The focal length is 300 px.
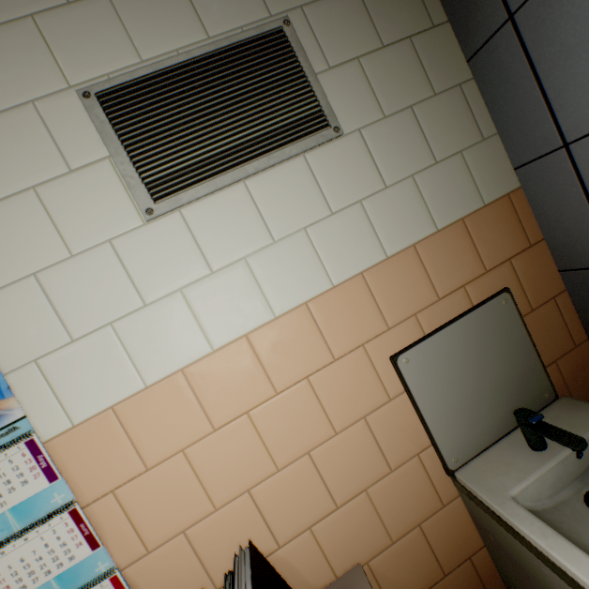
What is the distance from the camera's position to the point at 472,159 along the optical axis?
1259 millimetres

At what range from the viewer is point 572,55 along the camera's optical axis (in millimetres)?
956

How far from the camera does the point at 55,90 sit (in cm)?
98

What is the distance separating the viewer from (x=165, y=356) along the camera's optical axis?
1036 millimetres

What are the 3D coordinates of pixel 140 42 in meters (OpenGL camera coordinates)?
(-0.53, 0.87, -1.03)

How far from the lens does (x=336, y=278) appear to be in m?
1.15

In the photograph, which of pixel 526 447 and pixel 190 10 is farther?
pixel 526 447

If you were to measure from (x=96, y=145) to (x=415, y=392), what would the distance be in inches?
57.4

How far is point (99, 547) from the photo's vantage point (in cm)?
97

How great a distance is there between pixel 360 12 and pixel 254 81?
53 cm

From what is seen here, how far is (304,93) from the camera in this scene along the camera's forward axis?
3.67ft

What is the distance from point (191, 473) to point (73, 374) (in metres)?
0.52

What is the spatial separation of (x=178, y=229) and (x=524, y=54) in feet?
4.50

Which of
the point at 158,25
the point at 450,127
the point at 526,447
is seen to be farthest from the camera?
the point at 450,127

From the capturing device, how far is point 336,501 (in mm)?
1142

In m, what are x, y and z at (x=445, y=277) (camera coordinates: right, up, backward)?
(0.62, 0.07, -1.23)

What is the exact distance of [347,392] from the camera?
1153 mm

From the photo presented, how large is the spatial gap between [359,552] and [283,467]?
46cm

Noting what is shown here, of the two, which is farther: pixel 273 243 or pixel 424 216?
pixel 424 216

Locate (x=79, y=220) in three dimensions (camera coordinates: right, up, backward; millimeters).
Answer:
(-711, 244, -990)

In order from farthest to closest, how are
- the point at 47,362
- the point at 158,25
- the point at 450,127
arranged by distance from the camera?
the point at 450,127 → the point at 158,25 → the point at 47,362

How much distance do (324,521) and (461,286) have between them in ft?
3.50

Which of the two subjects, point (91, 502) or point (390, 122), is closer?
point (91, 502)
